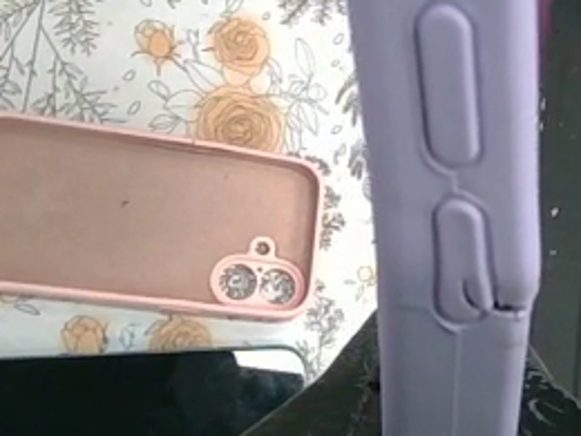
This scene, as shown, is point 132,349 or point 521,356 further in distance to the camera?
point 132,349

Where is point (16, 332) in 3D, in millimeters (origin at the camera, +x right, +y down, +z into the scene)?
(-111, 47, 386)

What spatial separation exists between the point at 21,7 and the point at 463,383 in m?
0.386

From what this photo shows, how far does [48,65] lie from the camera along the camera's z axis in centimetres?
41.4

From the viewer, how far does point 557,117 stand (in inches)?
17.65

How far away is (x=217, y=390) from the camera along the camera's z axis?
0.386m

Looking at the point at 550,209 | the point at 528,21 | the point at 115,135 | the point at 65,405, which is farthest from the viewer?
the point at 550,209

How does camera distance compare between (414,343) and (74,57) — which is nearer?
(414,343)

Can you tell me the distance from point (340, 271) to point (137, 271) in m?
0.090

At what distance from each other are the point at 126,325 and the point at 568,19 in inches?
11.00

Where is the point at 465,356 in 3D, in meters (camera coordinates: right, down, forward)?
(0.014, 0.011, 0.070)

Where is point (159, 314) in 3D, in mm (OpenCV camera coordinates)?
(-55, 42, 396)

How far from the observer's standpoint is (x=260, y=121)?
424mm

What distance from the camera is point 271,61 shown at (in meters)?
0.431

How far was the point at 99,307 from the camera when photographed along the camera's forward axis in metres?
0.393

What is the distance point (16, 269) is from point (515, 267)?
1.145ft

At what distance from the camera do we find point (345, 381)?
109 millimetres

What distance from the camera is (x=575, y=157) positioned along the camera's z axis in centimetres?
44.4

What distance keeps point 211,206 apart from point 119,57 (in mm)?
82

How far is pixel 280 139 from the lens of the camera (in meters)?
0.423

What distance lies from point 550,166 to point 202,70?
0.595 ft

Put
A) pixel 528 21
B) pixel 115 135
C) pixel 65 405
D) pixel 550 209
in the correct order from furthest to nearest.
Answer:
pixel 550 209, pixel 115 135, pixel 65 405, pixel 528 21
